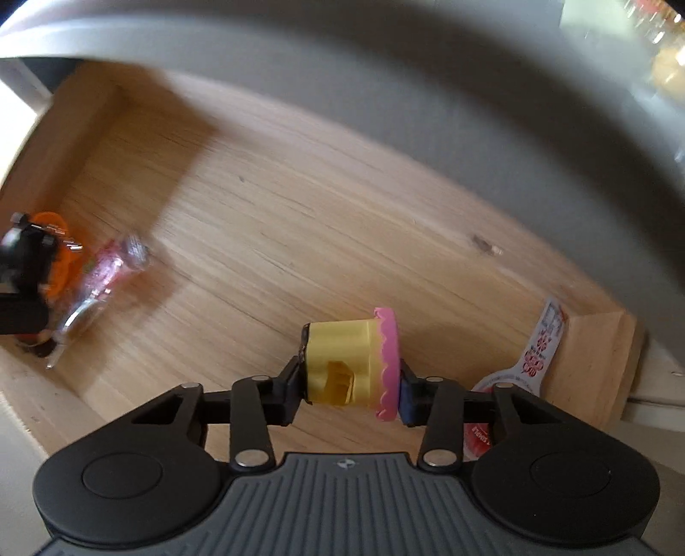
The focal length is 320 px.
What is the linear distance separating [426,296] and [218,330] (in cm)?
11.8

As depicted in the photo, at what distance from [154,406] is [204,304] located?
10.8 cm

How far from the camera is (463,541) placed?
35mm

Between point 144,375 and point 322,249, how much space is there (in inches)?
5.37

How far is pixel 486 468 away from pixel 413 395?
0.053 meters

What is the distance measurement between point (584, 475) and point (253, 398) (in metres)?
0.084

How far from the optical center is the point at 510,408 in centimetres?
7.6

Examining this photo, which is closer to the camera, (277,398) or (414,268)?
(277,398)

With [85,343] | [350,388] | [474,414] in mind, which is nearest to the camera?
[474,414]

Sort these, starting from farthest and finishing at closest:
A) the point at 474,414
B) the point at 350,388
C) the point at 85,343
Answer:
the point at 85,343
the point at 350,388
the point at 474,414

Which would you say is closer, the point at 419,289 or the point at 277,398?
the point at 277,398

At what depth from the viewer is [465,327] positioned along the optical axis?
0.173 meters

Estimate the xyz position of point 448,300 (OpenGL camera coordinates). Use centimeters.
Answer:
(5.7, -0.4, -17.5)

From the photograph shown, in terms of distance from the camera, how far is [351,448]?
16.9cm

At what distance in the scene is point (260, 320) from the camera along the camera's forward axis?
0.171 metres

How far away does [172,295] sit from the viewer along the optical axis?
174mm

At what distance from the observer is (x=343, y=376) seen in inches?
4.78

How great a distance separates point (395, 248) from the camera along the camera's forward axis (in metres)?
0.176

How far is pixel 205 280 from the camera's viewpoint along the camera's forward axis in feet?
0.573

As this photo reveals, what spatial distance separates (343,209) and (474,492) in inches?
6.28

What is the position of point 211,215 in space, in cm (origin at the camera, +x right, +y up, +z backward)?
(-8.3, 4.8, -18.0)

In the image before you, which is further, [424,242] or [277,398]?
[424,242]

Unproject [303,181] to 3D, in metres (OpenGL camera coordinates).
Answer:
(-0.026, 0.067, -0.182)
